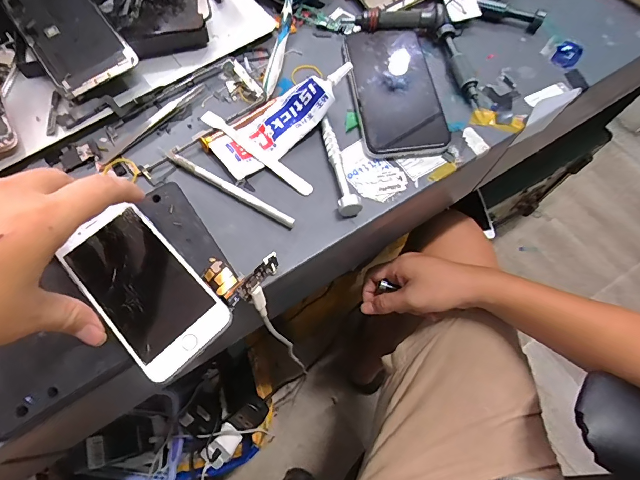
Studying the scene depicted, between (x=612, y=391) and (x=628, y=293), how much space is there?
0.862 m

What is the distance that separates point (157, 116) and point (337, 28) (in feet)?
0.680

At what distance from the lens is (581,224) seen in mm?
1142

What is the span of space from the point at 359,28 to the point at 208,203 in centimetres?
24.3

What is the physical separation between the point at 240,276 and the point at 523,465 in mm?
396

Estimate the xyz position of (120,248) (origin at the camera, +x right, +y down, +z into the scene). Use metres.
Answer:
(-0.175, 0.008, 0.317)

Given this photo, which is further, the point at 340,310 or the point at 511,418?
the point at 340,310

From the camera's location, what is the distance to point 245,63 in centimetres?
37.0

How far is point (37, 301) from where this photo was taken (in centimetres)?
19.1

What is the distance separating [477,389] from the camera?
1.491 ft

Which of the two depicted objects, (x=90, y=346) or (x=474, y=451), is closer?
(x=90, y=346)

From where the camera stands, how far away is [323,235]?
30.8cm

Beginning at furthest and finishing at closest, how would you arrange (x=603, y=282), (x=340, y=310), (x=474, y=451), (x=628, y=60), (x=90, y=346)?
(x=603, y=282)
(x=340, y=310)
(x=474, y=451)
(x=628, y=60)
(x=90, y=346)

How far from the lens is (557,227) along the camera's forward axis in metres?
1.142

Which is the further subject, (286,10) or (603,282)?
(603,282)

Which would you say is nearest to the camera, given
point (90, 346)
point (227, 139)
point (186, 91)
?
point (90, 346)

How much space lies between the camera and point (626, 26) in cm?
41.6

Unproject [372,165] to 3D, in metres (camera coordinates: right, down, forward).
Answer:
(0.044, -0.065, 0.336)

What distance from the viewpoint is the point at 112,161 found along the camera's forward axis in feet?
1.039

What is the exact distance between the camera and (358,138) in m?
0.348

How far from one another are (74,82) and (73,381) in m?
0.250

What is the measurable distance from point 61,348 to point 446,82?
391 millimetres

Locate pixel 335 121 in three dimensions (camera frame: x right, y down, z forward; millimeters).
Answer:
(13, -110, 355)
